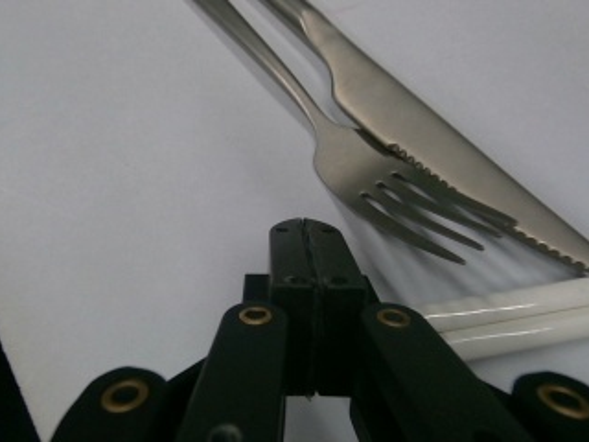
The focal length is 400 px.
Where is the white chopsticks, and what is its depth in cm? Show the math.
Pixel: (551, 319)
Opposite edges: (534, 288), (544, 344)
Size in the image = sqrt((544 - 534)^2 + (344 - 288)^2) = 57 px
Physical size ≈ 1.4 cm
Depth = focal length * physical size / size in the image = 400 * 1.4 / 57 = 9.8 cm
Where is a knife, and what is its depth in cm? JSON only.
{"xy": [461, 157], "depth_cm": 12.1}
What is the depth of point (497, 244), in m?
0.111
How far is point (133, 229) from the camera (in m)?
0.125
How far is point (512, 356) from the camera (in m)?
0.097
